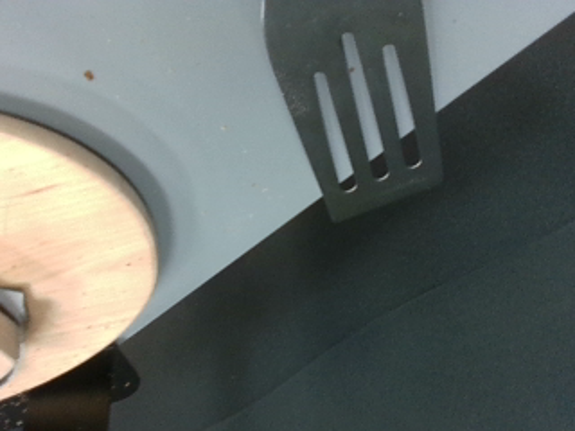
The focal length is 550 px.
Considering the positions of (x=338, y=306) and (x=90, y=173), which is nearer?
(x=90, y=173)

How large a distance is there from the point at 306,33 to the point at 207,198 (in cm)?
6.4

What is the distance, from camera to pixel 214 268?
202 mm

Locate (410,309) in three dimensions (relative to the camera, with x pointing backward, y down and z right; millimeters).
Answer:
(-321, 56, 67)

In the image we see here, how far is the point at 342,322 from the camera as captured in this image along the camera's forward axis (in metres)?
0.334

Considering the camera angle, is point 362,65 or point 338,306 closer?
point 362,65

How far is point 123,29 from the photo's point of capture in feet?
0.457

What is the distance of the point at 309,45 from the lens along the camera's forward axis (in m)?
0.146

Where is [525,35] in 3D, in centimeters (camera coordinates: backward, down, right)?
(-16.0, -5.1, 6.6)

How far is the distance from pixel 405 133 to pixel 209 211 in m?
0.069

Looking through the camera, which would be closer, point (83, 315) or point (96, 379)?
point (83, 315)

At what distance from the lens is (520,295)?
28.8 centimetres

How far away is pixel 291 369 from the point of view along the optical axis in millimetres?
352

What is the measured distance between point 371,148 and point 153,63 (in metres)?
0.072

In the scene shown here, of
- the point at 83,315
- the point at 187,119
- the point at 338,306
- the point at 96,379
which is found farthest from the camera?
the point at 338,306

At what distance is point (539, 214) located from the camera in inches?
11.95

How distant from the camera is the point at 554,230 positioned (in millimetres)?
297

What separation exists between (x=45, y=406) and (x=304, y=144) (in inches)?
5.38

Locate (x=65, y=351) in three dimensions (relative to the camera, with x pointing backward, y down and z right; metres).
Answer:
(-0.192, 0.048, -0.080)

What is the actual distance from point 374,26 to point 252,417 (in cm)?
28.3

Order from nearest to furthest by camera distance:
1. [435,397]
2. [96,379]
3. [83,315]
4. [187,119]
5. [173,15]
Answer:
1. [173,15]
2. [187,119]
3. [83,315]
4. [96,379]
5. [435,397]

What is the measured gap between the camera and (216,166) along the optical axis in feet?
0.562

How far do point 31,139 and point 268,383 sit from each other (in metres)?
0.257
